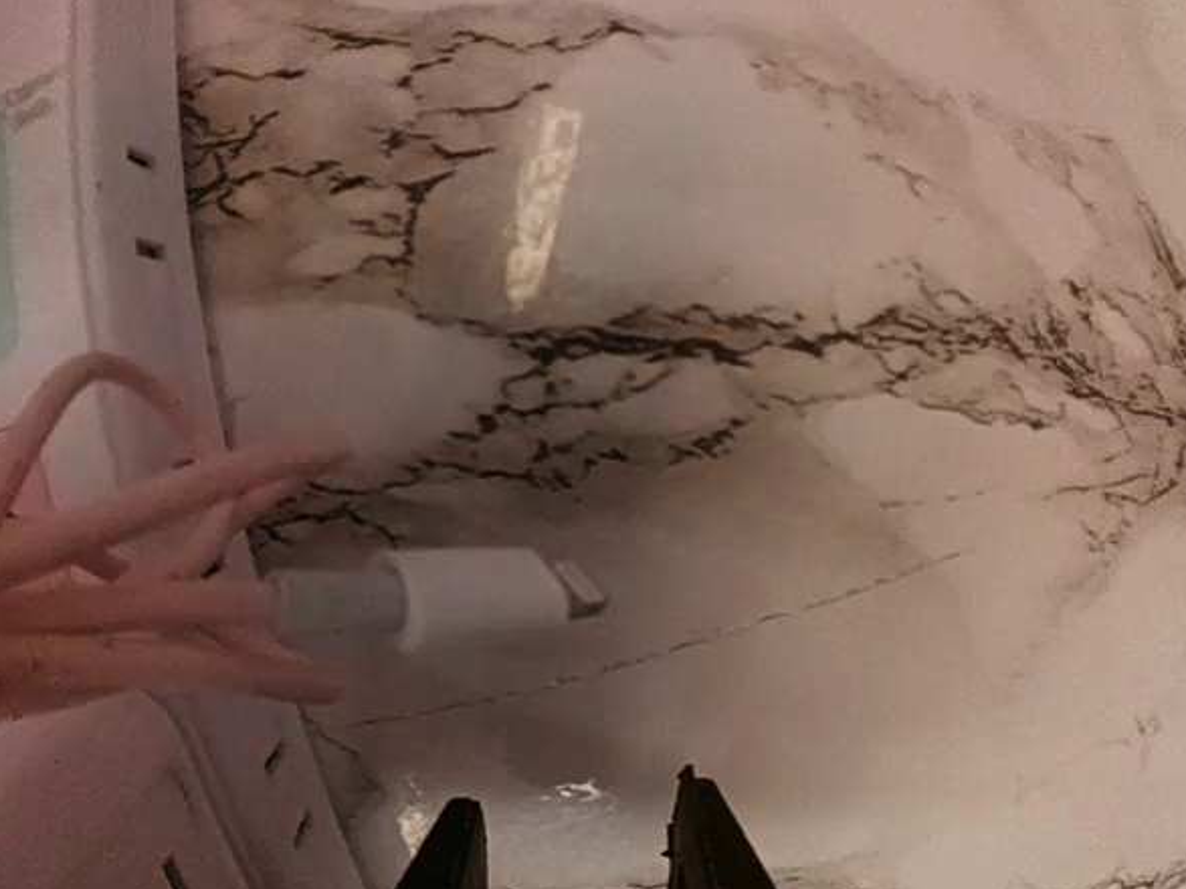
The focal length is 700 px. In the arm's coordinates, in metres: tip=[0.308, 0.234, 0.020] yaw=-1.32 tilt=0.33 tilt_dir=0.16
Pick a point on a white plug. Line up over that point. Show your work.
White plug: pixel (435, 599)
Where the gripper would land: (559, 776)
Offset right in the image ≈ -0.018 m
Offset up in the image ≈ 0.032 m
Image right, in the arm's axes = (cos(yaw), sin(yaw)) = (cos(-1.32), sin(-1.32)) = (0.248, -0.969)
Image up, in the arm's axes = (-sin(yaw), cos(yaw)) = (0.969, 0.248)
Move = offset right × image right + offset up × image up = -0.018 × (0.248, -0.969) + 0.032 × (0.969, 0.248) = (0.027, 0.025) m
New position = tip + move = (0.308, 0.234) + (0.027, 0.025) = (0.335, 0.259) m
Distance to move = √(0.027² + 0.025²) = 0.037 m
Lined up already (within 0.02 m)? 0.037 ≥ 0.02, so no
